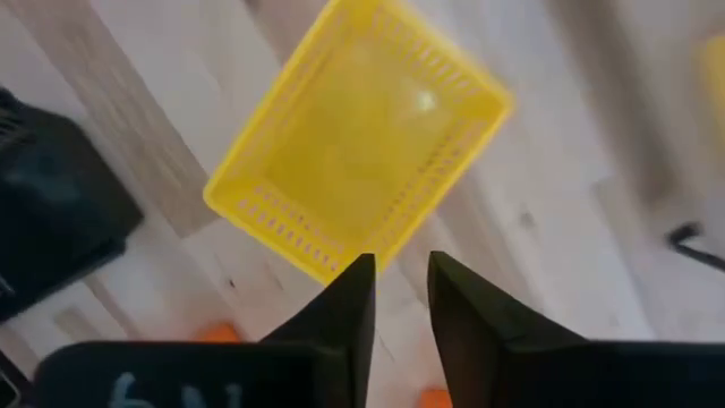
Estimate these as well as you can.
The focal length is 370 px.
- How far past the fingertips, in the pointing direction, is the yellow basket near x=357, y=159? No need to be exact. Reply in plain English.
- Estimated 15 cm.
- Lateral offset, tool tip to the yellow basket near x=357, y=159? No need to be exact. Reply in plain English.
- Best guess: 2 cm to the left.
